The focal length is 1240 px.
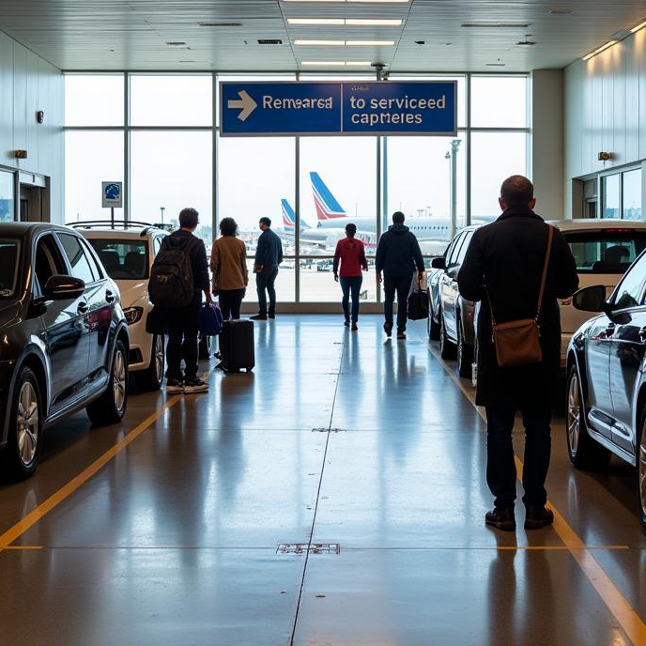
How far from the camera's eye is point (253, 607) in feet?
16.7

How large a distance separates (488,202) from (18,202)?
10415 millimetres

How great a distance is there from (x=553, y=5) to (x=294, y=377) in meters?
8.18

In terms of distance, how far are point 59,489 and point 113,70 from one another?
20400mm

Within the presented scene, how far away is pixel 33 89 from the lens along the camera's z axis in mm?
23920

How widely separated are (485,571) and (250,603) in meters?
1.18

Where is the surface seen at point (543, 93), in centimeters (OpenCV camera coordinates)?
(471, -491, 2630)

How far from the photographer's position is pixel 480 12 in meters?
19.5

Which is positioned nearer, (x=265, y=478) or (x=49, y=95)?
(x=265, y=478)

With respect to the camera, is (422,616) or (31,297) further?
(31,297)

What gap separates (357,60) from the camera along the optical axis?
25.5 m

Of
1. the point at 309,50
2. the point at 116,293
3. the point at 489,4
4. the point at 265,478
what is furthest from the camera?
the point at 309,50

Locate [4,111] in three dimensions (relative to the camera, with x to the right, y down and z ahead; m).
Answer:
(-5.62, -3.73, 21.65)

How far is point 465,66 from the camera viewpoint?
85.5ft

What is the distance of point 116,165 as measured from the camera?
88.2ft

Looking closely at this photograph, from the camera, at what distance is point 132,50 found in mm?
23795

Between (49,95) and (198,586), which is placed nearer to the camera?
(198,586)

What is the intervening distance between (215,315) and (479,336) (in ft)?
25.9

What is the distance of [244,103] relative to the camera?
2126 cm

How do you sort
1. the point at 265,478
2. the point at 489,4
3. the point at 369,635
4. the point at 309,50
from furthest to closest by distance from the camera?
the point at 309,50
the point at 489,4
the point at 265,478
the point at 369,635

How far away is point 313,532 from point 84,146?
2153 cm

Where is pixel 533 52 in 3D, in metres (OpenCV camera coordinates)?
(4.07, -5.23, 23.72)

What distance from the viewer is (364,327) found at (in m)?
22.7
